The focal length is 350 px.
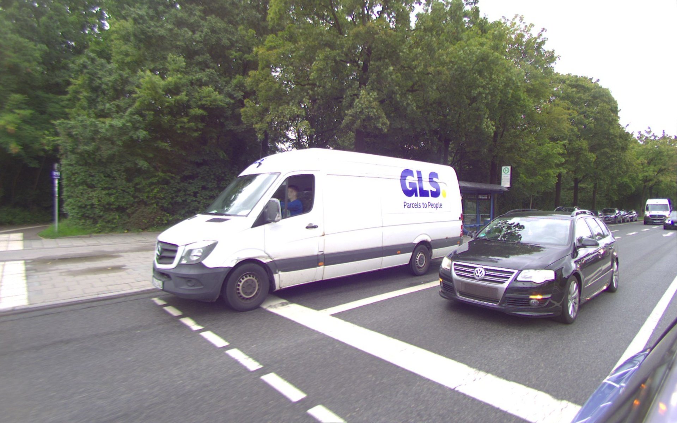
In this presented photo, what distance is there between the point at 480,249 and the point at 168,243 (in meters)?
4.59

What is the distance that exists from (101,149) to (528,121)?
2190 cm

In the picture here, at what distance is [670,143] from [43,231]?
237 feet

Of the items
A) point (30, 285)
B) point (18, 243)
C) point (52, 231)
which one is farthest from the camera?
point (52, 231)

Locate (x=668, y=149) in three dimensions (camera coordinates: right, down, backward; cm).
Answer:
(4644, -778, -4867)

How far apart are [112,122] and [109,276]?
7447mm

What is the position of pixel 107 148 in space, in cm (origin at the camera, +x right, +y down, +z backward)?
(-828, -207, -1279)

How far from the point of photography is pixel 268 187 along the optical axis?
212 inches

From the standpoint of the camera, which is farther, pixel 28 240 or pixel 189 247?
pixel 28 240

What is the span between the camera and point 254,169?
6482 mm

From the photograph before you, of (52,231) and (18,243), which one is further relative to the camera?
(52,231)

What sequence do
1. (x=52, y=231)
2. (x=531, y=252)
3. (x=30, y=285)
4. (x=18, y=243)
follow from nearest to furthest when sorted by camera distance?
1. (x=531, y=252)
2. (x=30, y=285)
3. (x=18, y=243)
4. (x=52, y=231)

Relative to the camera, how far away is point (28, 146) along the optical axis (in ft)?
53.1

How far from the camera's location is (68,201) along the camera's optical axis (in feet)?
43.5

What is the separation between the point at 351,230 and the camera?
6.49 metres

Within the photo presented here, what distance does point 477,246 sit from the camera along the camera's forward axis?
17.6 feet

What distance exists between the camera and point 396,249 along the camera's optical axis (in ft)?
23.7

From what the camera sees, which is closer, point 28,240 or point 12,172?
point 28,240

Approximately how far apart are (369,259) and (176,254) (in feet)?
11.2

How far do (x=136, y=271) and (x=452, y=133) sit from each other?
15170 mm

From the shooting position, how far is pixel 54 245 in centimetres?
1060

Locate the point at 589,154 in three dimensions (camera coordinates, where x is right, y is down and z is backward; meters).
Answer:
(21.41, -4.26, -29.40)

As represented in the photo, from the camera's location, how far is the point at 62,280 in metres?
6.68
